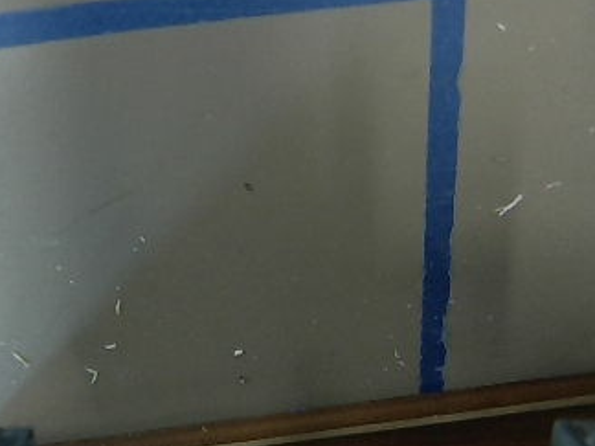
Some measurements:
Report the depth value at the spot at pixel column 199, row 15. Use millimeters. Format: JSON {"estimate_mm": 241}
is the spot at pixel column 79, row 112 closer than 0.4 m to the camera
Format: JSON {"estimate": true}
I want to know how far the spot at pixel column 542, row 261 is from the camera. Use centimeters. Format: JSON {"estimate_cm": 30.1}
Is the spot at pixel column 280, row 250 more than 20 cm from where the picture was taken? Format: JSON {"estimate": true}
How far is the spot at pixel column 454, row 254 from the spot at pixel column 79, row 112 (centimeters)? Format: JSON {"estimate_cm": 13.3}
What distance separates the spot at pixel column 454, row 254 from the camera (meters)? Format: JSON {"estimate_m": 0.295}
